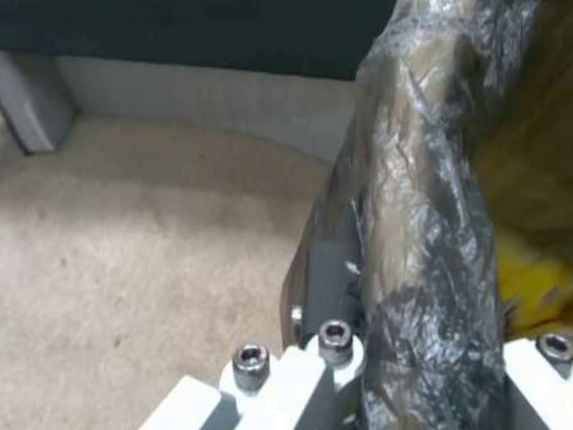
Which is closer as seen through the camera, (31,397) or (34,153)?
(31,397)

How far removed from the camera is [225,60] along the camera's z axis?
58.1cm

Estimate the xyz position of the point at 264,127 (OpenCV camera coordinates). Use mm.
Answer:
(-37, -118, 757)

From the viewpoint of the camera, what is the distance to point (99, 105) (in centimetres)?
82.6

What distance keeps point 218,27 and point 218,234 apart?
0.232 metres

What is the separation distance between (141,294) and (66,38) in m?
0.293

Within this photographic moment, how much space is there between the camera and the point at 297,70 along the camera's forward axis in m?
0.563

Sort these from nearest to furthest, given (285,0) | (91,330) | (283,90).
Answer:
(285,0) < (91,330) < (283,90)

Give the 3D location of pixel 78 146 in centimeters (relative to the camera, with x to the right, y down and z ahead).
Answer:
(-38.0, -9.4, 79.9)

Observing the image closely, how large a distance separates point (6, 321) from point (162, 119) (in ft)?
1.178

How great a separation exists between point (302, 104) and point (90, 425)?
0.455m

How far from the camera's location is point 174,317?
59.2 centimetres

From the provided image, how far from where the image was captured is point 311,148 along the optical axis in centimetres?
73.7

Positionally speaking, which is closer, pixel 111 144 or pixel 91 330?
pixel 91 330

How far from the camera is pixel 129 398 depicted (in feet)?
1.750

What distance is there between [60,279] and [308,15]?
0.459 metres

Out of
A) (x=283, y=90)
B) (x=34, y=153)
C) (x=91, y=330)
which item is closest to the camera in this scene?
(x=91, y=330)

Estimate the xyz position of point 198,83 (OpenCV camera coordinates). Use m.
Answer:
(-0.149, -0.171, 0.739)

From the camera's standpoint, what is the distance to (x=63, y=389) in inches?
21.49

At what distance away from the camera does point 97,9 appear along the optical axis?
0.573 meters

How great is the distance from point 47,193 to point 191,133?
25.2cm

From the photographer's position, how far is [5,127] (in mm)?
845

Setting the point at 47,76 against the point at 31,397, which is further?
the point at 47,76
